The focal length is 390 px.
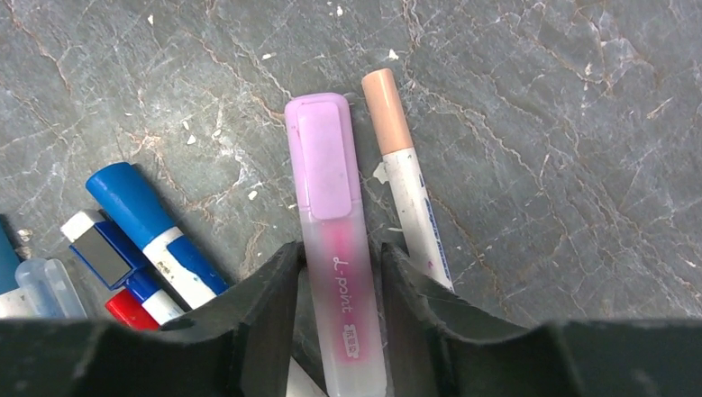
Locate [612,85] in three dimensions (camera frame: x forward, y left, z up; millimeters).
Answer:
(158, -104, 45)

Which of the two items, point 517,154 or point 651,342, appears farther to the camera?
point 517,154

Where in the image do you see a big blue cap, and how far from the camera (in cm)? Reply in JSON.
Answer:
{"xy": [129, 201], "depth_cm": 13.6}

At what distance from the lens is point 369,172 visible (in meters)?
0.153

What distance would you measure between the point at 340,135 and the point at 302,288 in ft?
0.204

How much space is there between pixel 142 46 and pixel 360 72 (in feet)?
0.272

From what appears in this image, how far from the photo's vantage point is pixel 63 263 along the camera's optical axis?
148mm

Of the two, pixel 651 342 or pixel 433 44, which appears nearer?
pixel 651 342

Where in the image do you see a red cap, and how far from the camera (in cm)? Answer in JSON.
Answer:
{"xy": [129, 308], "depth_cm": 14.2}

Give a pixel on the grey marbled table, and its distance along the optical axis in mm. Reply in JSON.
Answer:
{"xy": [550, 124], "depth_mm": 157}

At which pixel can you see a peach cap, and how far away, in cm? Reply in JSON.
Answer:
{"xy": [387, 109], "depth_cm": 14.4}

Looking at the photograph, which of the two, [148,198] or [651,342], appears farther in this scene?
[148,198]

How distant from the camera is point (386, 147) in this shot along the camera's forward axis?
0.479ft

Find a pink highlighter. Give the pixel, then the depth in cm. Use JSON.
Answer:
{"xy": [345, 331], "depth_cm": 14.2}

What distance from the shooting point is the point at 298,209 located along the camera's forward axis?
152 millimetres

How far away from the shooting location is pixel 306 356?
0.510 feet

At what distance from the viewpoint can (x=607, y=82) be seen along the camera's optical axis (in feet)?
0.516

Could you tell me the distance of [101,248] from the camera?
138 mm

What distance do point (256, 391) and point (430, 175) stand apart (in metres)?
0.106

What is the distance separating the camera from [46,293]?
13.8 cm

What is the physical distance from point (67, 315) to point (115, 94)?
84 mm

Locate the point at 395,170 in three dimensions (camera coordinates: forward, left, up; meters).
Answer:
(0.146, -0.016, 0.010)
